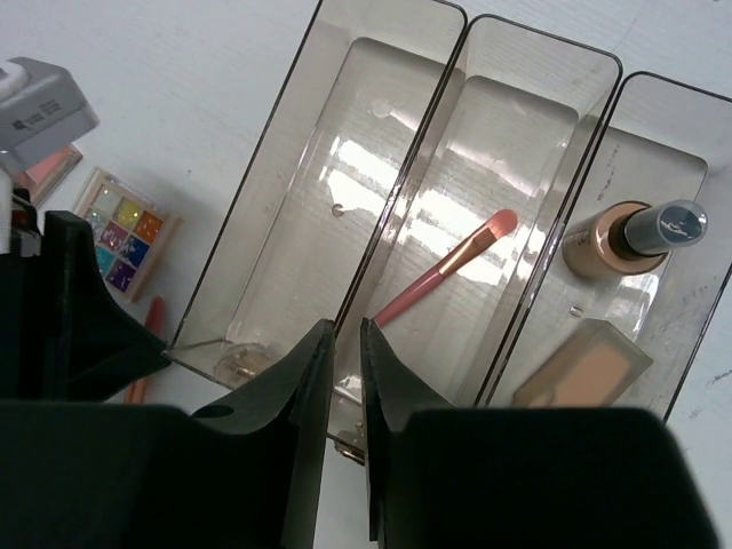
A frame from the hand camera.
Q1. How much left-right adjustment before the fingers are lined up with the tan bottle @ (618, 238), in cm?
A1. 12.4 cm right, roughly.

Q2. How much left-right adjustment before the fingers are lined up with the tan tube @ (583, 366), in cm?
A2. 12.2 cm right, roughly.

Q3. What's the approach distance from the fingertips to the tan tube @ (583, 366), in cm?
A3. That'd be 3.4 cm.

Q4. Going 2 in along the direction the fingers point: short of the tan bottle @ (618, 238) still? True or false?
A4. true

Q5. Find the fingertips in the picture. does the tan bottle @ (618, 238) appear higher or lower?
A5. The tan bottle @ (618, 238) is higher in the picture.

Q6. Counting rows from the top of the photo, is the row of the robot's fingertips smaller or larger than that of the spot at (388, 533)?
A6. The row number is smaller for the robot's fingertips.

